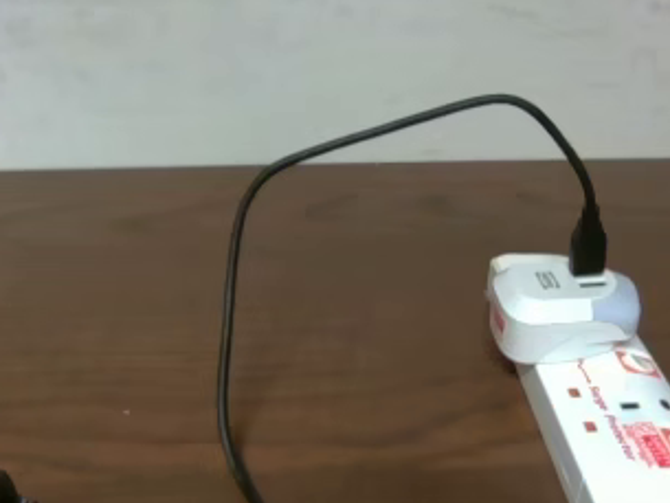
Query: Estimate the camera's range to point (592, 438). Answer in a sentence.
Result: Relative to the camera, point (592, 438) sits at a depth of 11.6 in.
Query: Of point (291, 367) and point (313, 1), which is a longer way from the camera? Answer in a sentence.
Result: As for point (291, 367) and point (313, 1), the farther away is point (313, 1).
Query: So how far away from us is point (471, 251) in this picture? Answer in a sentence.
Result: The estimated depth of point (471, 251) from the camera is 18.6 in.
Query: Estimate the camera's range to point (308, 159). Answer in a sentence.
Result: The estimated depth of point (308, 159) from the camera is 24.4 in.
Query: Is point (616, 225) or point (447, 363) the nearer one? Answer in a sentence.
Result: Point (616, 225) and point (447, 363) differ in depth, and the closer of them is point (447, 363).
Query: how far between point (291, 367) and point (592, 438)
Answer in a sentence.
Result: From point (291, 367) to point (592, 438) it is 6.1 in.
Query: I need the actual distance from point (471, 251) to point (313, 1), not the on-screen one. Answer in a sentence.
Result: The distance of point (471, 251) from point (313, 1) is about 9.1 in.
